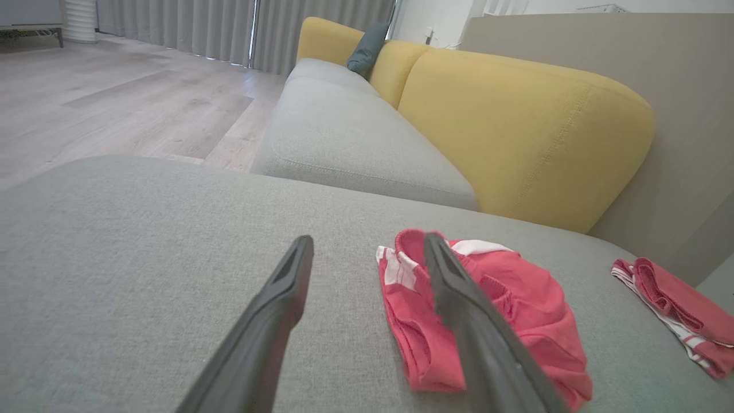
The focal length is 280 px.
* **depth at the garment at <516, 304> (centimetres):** 22.7
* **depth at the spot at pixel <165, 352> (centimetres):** 17.5
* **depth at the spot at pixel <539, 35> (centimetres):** 107.3
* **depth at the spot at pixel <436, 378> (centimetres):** 17.6
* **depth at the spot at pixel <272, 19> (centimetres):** 301.7
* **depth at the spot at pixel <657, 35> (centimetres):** 67.7
